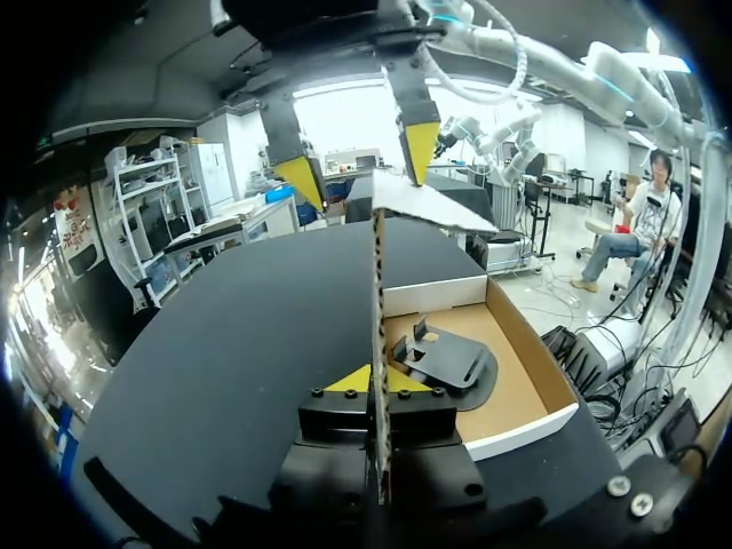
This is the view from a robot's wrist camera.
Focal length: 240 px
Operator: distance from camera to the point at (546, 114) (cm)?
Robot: 339 centimeters
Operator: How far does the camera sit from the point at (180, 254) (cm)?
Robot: 122 centimeters
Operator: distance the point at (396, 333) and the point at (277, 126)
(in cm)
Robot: 24 centimeters
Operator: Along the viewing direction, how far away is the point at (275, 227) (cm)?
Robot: 330 centimeters
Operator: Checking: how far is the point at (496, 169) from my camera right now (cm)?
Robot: 161 centimeters
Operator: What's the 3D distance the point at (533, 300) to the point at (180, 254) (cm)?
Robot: 245 centimeters
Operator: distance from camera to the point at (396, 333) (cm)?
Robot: 28 centimeters
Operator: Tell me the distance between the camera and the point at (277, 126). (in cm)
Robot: 10 centimeters
